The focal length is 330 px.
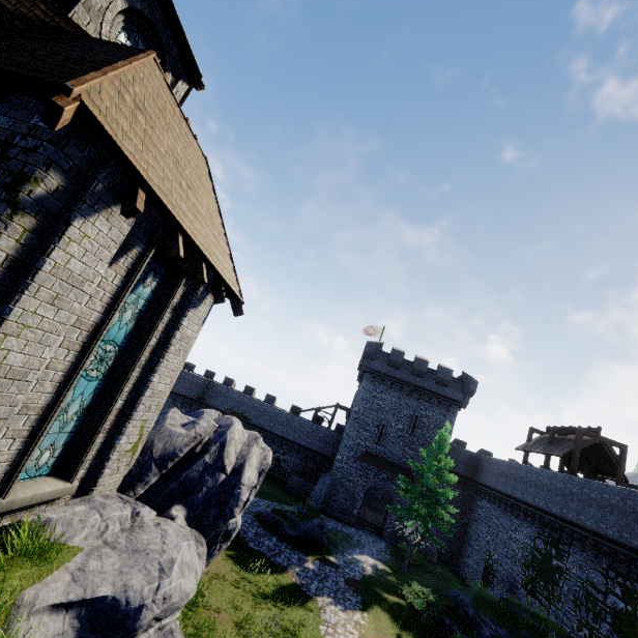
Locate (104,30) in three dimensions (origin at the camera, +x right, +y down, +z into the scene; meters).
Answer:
(-5.16, -6.93, 7.91)

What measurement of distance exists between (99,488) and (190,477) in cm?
282

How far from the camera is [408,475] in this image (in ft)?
104

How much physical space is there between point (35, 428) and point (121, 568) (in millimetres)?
2889

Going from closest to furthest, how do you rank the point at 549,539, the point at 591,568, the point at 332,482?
the point at 591,568
the point at 549,539
the point at 332,482

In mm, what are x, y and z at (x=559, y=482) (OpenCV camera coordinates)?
(15600, 10562, 21542)

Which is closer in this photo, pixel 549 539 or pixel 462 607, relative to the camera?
pixel 462 607

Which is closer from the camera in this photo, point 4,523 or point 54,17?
point 4,523

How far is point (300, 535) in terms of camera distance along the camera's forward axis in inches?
818

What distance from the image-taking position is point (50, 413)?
5.60 meters

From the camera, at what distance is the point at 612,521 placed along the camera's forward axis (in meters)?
16.9

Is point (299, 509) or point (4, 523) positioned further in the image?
point (299, 509)

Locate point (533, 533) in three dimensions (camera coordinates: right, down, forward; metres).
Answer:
(14.85, 14.84, 23.00)

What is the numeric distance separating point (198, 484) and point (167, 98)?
10.1m

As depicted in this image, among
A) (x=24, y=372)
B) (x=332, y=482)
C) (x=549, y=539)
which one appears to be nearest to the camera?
(x=24, y=372)

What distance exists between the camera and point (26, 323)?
4.53 meters

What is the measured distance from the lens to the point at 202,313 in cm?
899

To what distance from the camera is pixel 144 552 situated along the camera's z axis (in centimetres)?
643

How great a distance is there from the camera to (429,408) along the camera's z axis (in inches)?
1329

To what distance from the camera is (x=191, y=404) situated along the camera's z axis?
3788cm

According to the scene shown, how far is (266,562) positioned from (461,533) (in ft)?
80.4

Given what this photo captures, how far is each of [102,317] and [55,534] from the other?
3886mm

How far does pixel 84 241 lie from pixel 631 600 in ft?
81.4
